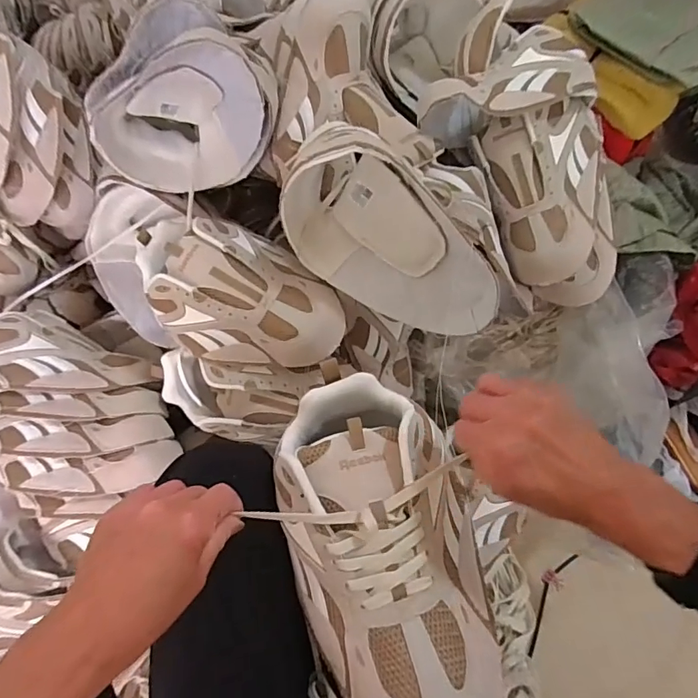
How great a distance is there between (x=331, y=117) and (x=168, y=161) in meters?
0.229

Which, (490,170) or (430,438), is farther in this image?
(490,170)

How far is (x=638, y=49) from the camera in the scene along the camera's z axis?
28.68 inches

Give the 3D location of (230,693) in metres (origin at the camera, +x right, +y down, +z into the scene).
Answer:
(-0.080, 0.233, 0.319)

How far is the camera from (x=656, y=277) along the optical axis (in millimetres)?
653

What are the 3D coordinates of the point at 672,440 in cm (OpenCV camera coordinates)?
(45.3, 12.7, 64.9)

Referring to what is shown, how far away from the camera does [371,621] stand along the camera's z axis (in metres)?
0.316

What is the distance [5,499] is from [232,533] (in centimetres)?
45.5

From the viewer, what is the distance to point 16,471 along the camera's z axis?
21.89 inches

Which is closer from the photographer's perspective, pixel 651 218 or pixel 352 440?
pixel 352 440

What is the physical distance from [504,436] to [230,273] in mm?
365

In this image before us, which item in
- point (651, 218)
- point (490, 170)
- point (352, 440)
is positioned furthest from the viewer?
point (651, 218)

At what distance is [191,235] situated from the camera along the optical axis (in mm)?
542

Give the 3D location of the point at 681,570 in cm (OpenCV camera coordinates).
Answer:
(17.9, 11.9, 25.0)

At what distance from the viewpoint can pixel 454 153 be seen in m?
0.644

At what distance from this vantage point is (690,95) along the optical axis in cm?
96.4

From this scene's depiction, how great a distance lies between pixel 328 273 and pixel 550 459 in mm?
347

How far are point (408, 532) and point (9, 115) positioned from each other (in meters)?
0.654

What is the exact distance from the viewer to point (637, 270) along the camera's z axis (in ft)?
2.171

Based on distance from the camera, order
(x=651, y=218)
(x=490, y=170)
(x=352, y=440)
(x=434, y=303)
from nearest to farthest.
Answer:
(x=352, y=440) → (x=434, y=303) → (x=490, y=170) → (x=651, y=218)

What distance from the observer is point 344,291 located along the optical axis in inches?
21.65

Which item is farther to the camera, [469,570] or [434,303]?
[434,303]

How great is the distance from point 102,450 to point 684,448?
75.6 cm
